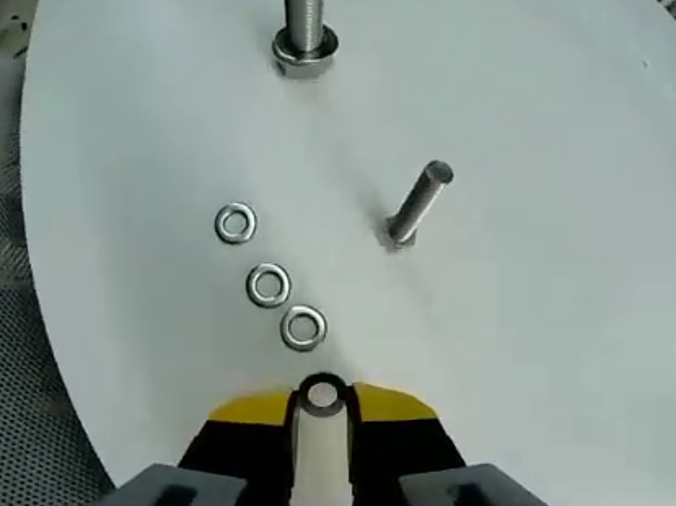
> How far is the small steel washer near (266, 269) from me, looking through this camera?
Approx. 14.9 cm.
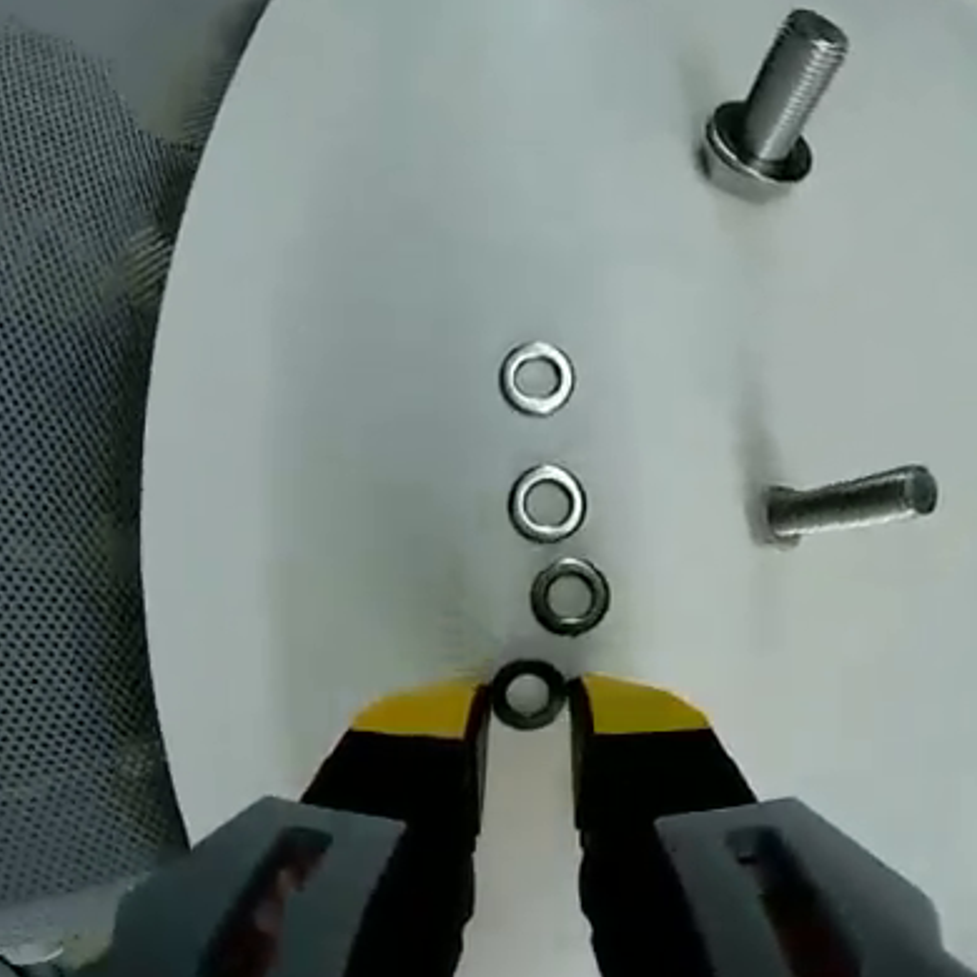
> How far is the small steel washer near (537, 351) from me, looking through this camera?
Approx. 13.9 cm.
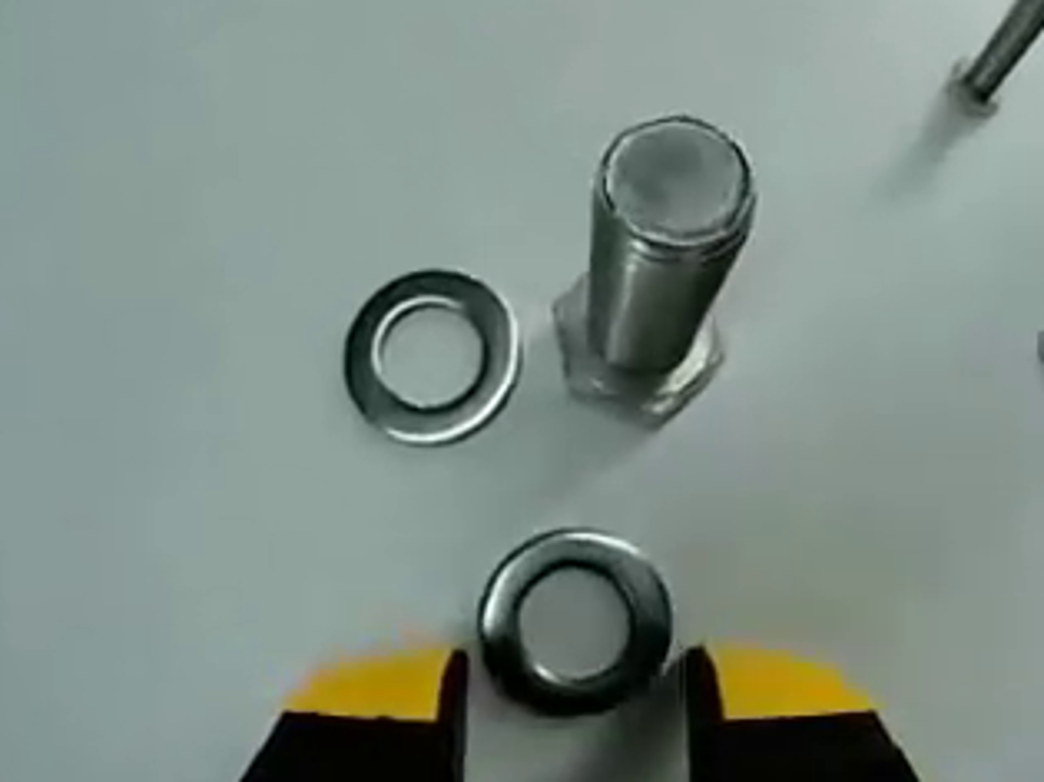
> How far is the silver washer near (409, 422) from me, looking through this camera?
Approx. 13.8 cm.
